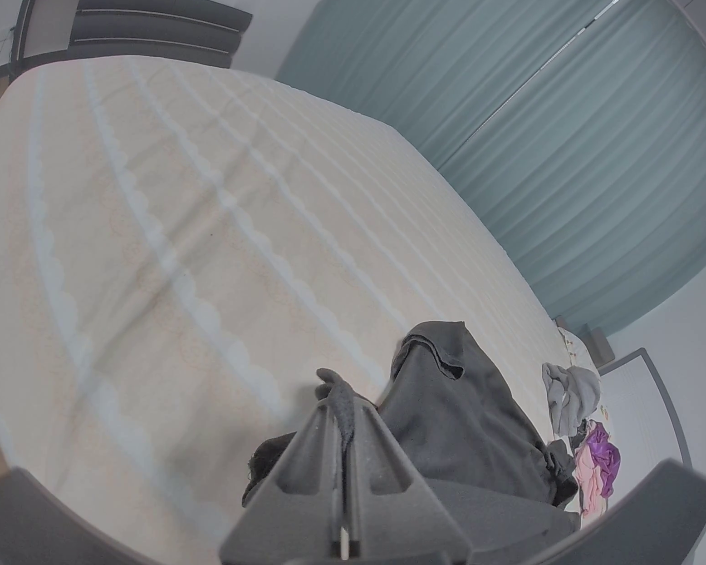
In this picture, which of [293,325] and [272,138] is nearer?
[293,325]

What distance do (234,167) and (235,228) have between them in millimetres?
89

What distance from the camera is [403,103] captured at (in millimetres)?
1303

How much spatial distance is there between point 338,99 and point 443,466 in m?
2.040

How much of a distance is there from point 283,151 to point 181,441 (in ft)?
1.121

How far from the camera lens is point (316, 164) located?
0.332 metres

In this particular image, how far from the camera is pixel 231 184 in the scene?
20.5 centimetres

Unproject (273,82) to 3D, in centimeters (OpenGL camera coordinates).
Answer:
(-20.9, 53.7, -49.1)

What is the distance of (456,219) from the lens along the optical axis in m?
0.696

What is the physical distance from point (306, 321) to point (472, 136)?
61.68 inches

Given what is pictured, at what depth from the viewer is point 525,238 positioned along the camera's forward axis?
1283 millimetres

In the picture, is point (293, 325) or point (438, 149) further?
point (438, 149)

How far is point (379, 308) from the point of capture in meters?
0.241

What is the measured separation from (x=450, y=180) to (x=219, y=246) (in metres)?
1.545

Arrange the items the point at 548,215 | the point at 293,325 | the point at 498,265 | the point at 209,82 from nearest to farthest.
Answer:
the point at 293,325
the point at 209,82
the point at 498,265
the point at 548,215

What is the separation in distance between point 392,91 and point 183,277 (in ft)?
5.786

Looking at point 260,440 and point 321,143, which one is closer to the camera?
point 260,440

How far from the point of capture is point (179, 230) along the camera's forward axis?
0.149 m

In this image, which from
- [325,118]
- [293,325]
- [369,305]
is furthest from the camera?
[325,118]

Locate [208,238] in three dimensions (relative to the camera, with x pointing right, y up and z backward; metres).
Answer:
(-0.112, 0.035, -0.162)

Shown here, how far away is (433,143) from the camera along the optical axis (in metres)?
1.331

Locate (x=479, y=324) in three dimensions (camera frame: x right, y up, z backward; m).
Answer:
(0.219, -0.073, -0.374)

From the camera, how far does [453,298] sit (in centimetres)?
36.1
